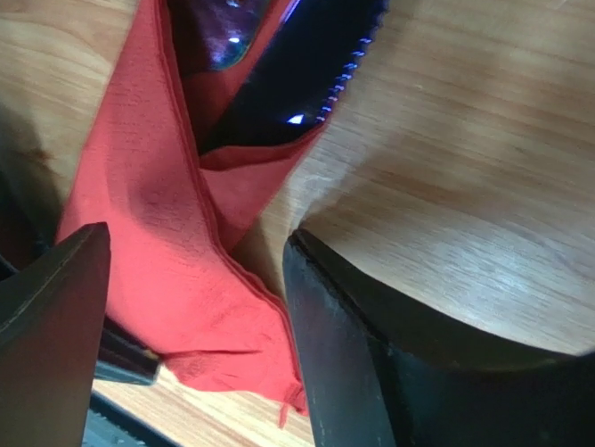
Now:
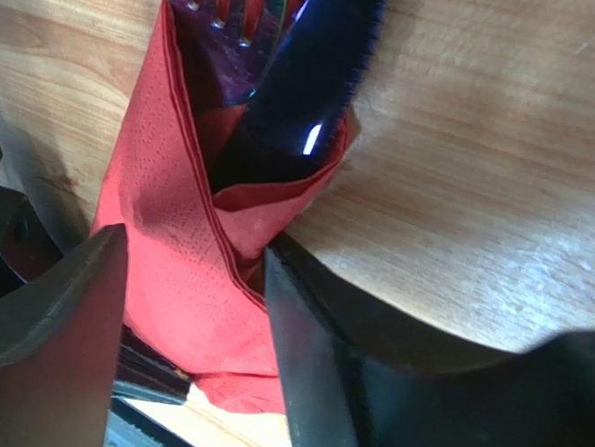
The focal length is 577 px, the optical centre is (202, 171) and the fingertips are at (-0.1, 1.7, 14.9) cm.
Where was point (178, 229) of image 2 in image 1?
[159, 195]
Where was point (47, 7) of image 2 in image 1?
out of view
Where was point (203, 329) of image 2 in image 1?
[177, 303]
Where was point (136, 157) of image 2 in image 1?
[119, 121]
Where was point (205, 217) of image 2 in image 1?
[189, 180]
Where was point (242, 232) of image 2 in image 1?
[227, 193]
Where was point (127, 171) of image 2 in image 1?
[109, 137]
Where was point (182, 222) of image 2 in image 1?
[163, 187]
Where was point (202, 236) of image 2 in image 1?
[184, 201]
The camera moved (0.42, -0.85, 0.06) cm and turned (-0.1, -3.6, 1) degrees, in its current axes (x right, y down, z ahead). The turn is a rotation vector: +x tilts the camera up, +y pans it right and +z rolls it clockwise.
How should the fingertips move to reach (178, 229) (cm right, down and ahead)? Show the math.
Same point in image 1: (159, 195)
Lens distortion: small
Corrected for the turn = (159, 195) rotated by (0.1, 3.6, -1) degrees = (196, 194)
Parallax in y = 194 - 229 = -35 px
Pixels from centre = 194 - 171 = 23 px
Depth = (focal length × move down - pixels from centre × move ahead) / parallax = (577 × (-0.85) - 23 × 0.06) / (-35) = (-490.45 - 1.38) / (-35) = -491.83 / (-35) = 14.1 cm
Right of the camera = (x - centre x) × depth / focal length = (178 - 202) × 14.1 / 577 = -0.6 cm
Down from the camera = (y - centre y) × depth / focal length = (229 - 171) × 14.1 / 577 = 1.4 cm
Offset = (right, down, depth) - fingertips = (-0.6, 1.4, 14.1) - (-0.1, 1.7, 14.9) = (-0.5, -0.3, -0.8) cm
Between the fingers? yes
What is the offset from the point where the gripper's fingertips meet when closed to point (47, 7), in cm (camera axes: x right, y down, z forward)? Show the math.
Same point in image 1: out of view, so can't triangulate
Estimated depth ≈ 14.2 cm
Right of the camera = (x - centre x) × depth / focal length = (47 - 202) × 14.2 / 577 = -3.8 cm
Down from the camera = (y - centre y) × depth / focal length = (7 - 171) × 14.2 / 577 = -4.0 cm
Offset = (right, down, depth) - fingertips = (-3.8, -4.0, 14.2) - (-0.1, 1.7, 14.9) = (-3.7, -5.7, -0.7) cm
Between the fingers? no
